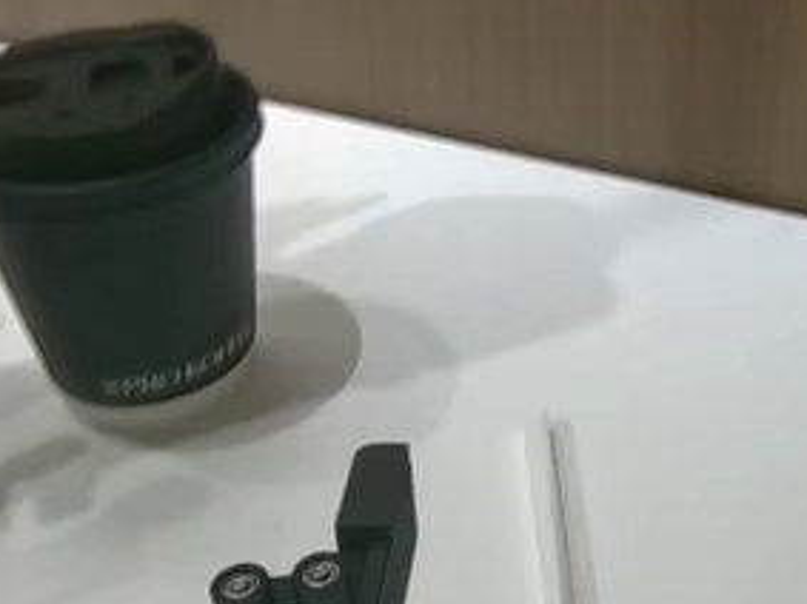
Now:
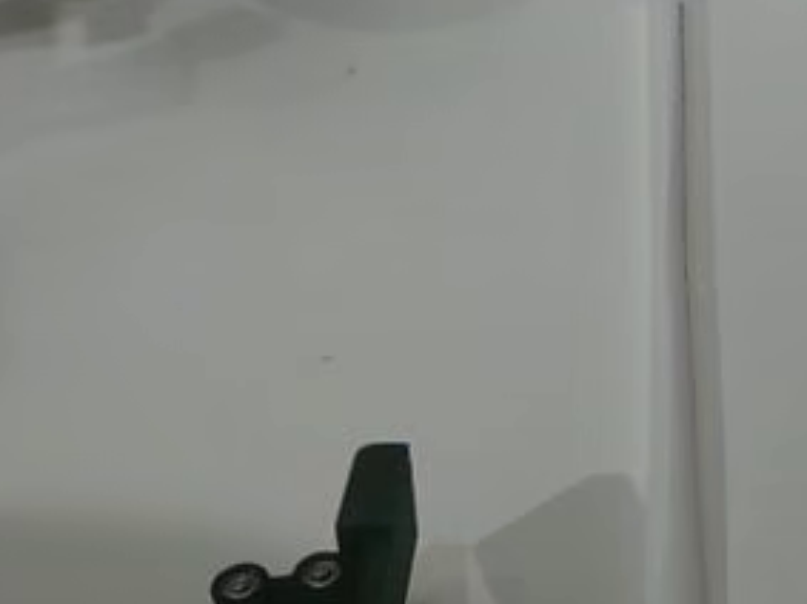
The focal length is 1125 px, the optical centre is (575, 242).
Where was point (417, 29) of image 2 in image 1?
[331, 478]
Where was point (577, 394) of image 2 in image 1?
out of view
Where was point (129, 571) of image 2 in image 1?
out of view
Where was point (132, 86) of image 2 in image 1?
[83, 562]
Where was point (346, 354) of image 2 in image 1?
out of view
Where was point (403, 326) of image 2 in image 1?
out of view
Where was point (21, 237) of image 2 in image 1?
out of view
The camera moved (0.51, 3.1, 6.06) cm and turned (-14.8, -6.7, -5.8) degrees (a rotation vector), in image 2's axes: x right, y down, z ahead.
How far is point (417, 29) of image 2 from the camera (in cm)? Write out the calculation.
Match in image 1: (331, 478)
Lens distortion: small
Without the rotation = (331, 478) rotated by (14.8, 6.7, 5.8) degrees = (462, 164)
Parallax in y = 164 − 29 = 135 px
Pixels from centre = 164 − 242 = -78 px
Depth = (focal length × move down − pixels from centre × move ahead) / parallax = (1125 × 3.1 − (-78) × 6.06) / 135 = (3487.5 − (-472.68)) / 135 = 3960.18 / 135 = 29.3 cm
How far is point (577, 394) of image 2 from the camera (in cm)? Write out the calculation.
Match in image 1: out of view, so can't triangulate
Depth ≈ 21.7 cm
